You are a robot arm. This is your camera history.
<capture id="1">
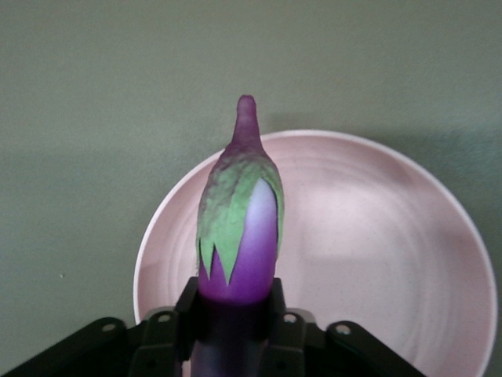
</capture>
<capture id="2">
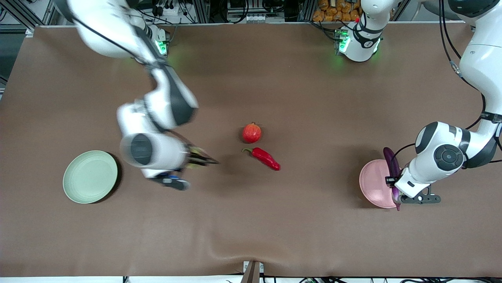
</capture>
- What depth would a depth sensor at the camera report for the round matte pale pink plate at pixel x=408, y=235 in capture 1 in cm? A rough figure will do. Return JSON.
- {"value_cm": 18}
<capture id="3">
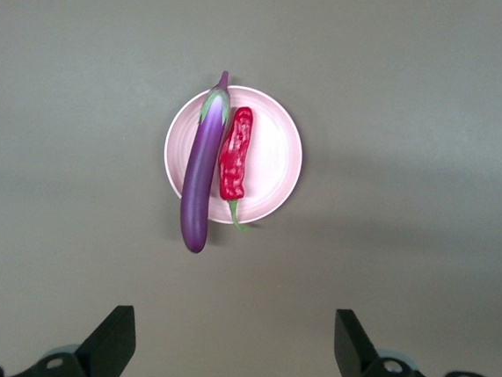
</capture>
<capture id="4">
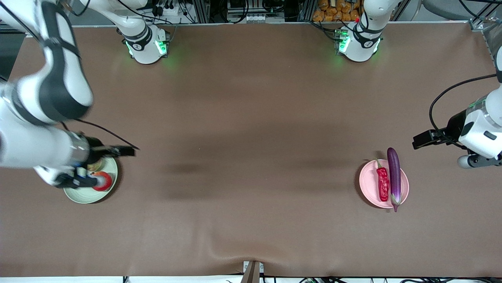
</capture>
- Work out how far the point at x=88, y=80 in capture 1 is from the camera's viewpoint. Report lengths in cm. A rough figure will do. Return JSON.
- {"value_cm": 20}
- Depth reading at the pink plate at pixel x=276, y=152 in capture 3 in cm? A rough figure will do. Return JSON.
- {"value_cm": 51}
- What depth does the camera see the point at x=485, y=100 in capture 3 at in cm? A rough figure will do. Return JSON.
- {"value_cm": 50}
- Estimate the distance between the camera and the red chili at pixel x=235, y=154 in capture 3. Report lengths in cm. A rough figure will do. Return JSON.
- {"value_cm": 48}
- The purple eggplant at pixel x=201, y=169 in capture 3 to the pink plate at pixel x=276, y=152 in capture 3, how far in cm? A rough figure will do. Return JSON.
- {"value_cm": 12}
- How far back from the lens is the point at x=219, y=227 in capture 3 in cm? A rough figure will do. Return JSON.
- {"value_cm": 54}
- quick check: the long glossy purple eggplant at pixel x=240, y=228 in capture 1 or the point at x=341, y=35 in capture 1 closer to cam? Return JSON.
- {"value": "long glossy purple eggplant at pixel x=240, y=228 in capture 1"}
